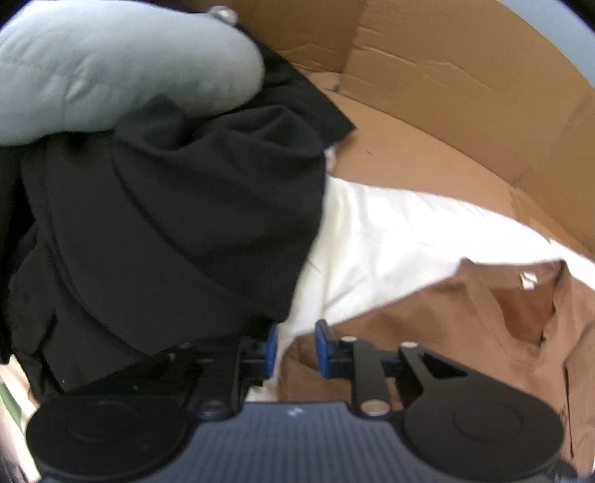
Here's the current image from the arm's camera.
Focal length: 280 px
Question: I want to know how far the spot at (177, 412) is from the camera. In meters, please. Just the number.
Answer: 0.055

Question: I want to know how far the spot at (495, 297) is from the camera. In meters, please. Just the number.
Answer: 0.197

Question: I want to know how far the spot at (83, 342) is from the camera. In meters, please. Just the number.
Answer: 0.102

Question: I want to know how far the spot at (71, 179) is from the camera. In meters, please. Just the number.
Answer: 0.090

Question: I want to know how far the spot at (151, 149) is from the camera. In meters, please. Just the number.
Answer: 0.094

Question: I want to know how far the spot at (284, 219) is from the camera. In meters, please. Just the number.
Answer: 0.131

